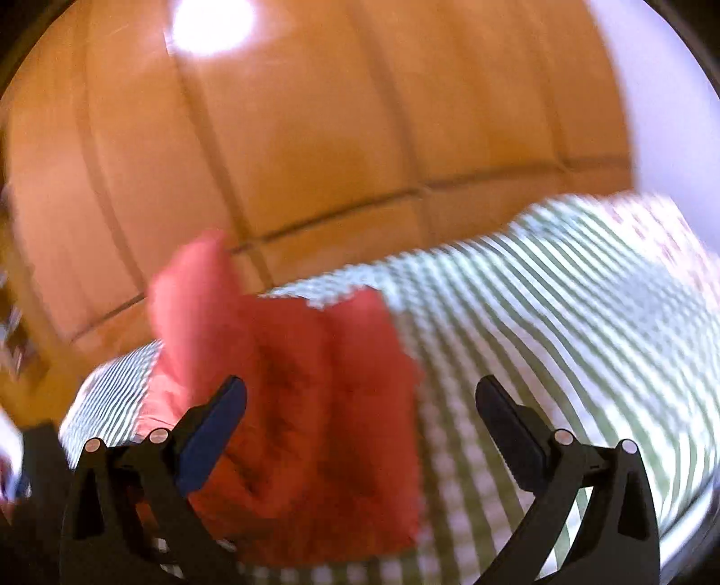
(1) Which is at less depth: the spot at [529, 178] or the spot at [438, 428]?
Solution: The spot at [438, 428] is in front.
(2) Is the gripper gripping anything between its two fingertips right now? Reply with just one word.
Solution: No
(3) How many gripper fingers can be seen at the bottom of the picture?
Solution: Two gripper fingers can be seen.
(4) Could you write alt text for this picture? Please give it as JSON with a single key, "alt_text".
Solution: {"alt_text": "A blurry view past a dark gripper of a crumpled red fabric item lying on a green-and-white checked cover, with brown panelling behind."}
(5) For the checked cloth located at [563, 315] and the spot at [444, 256], whose distance to the camera is larger?
Solution: The spot at [444, 256] is farther.
